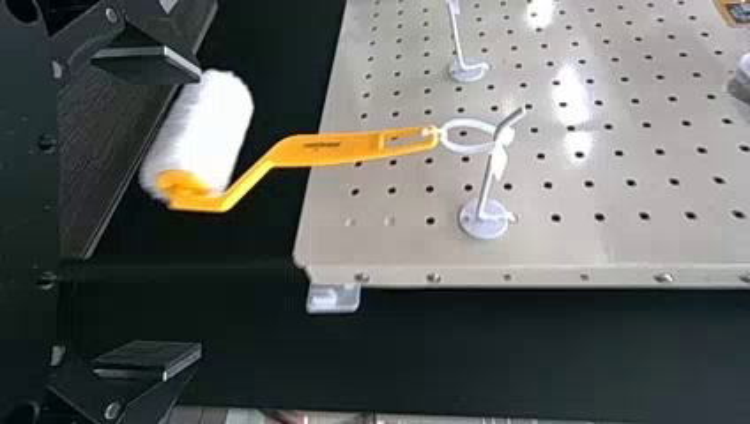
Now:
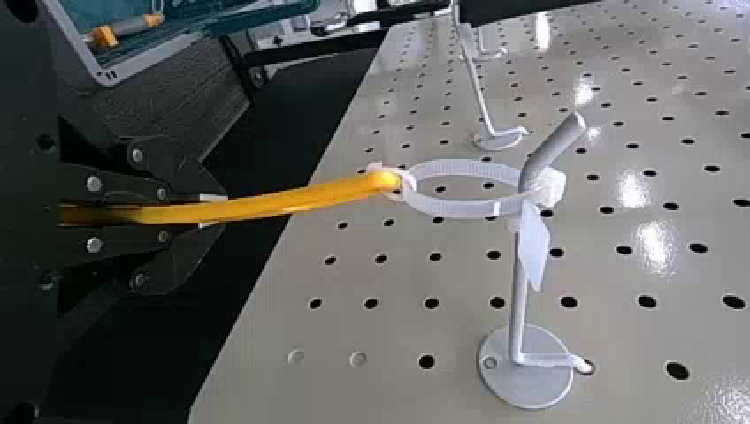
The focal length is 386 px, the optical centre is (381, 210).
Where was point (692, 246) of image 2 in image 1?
[576, 153]
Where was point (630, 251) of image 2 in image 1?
[543, 157]
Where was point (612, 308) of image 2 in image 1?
[530, 189]
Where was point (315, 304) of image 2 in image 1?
[355, 192]
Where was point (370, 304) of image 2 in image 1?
[392, 191]
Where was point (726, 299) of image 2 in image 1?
[585, 182]
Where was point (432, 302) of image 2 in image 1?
[430, 189]
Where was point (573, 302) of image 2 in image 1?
[510, 186]
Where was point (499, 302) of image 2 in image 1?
[469, 187]
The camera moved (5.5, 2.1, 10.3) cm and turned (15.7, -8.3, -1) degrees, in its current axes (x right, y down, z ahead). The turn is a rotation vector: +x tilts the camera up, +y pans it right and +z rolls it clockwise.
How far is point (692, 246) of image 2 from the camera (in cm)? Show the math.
In image 1: (576, 153)
Lens distortion: small
With the camera's turn undone = (576, 153) rotated by (-15.7, 8.3, 1) degrees = (652, 264)
Parallax in x = 652 − 692 = -40 px
Pixels from centre = 652 − 381 = 271 px
Depth = (focal length × move right − pixels from centre × move ahead) / parallax = (386 × 5.5 − 271 × 10.3) / (-40) = (2123 − 2791.3) / (-40) = -668.3 / (-40) = 16.7 cm
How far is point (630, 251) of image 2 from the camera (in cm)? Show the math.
In image 1: (543, 157)
Lens distortion: small
With the camera's turn undone = (543, 157) rotated by (-15.7, 8.3, 1) degrees = (614, 267)
Parallax in x = 614 − 630 = -16 px
Pixels from centre = 614 − 381 = 233 px
Depth = (focal length × move right − pixels from centre × move ahead) / parallax = (386 × 5.5 − 233 × 10.3) / (-16) = (2123 − 2399.9) / (-16) = -276.9 / (-16) = 17.3 cm
